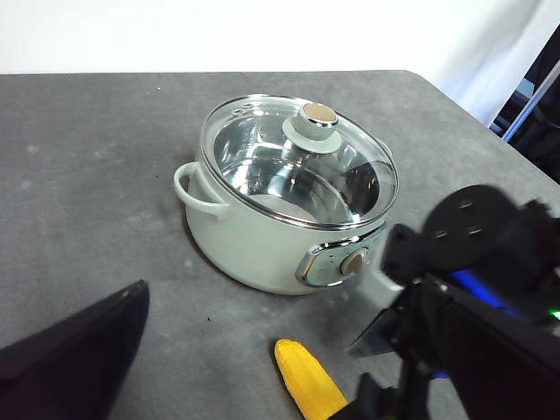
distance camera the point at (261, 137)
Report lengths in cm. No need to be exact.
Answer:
54 centimetres or so.
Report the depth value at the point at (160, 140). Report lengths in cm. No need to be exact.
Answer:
Around 64 centimetres.
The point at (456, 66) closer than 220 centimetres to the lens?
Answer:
Yes.
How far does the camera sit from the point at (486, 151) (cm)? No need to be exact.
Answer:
It's 90 centimetres away.
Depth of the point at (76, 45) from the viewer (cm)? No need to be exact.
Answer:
69 centimetres from the camera.
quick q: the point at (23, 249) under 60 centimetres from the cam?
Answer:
Yes.
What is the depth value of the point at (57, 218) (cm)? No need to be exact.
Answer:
49 centimetres from the camera.
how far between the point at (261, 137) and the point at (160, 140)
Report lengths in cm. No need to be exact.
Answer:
approx 19 centimetres
